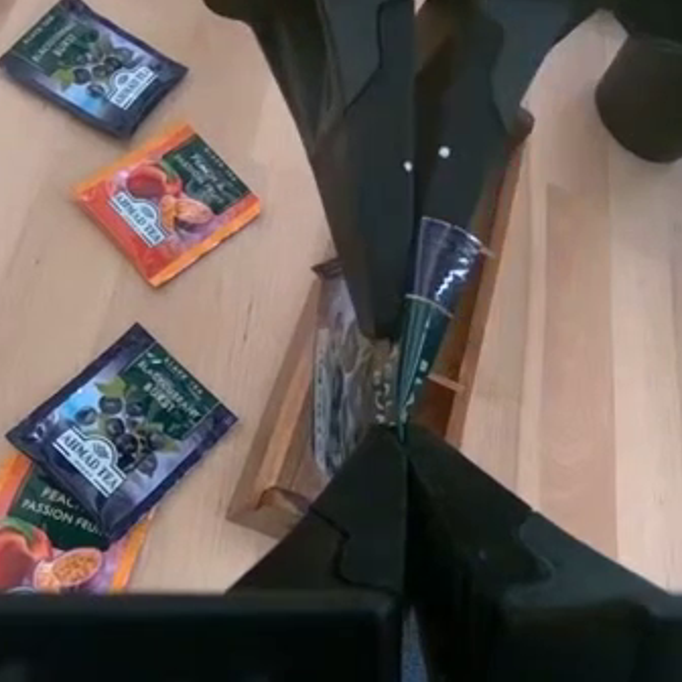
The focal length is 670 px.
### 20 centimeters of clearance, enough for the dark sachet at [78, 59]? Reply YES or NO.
YES

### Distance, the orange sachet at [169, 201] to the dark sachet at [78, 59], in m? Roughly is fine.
Around 0.09 meters.

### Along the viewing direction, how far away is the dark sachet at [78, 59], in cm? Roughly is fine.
Looks like 35 centimeters.

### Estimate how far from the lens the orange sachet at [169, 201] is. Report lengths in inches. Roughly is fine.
It's 13 inches away.

